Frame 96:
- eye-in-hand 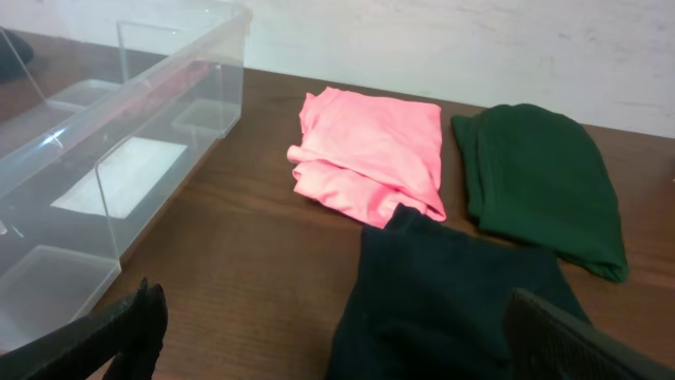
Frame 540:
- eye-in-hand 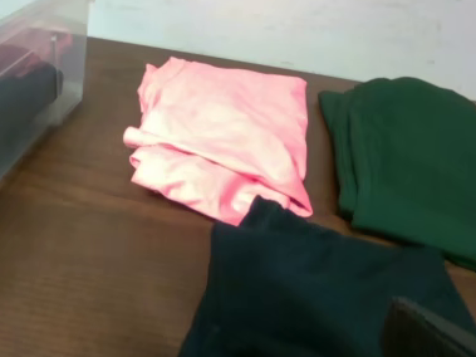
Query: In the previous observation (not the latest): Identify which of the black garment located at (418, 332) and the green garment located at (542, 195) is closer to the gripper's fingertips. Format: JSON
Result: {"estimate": "black garment"}
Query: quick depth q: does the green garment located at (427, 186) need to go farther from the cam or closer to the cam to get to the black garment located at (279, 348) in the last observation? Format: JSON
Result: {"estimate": "closer"}
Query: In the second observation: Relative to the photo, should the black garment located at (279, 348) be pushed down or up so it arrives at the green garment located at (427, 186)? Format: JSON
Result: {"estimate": "up"}
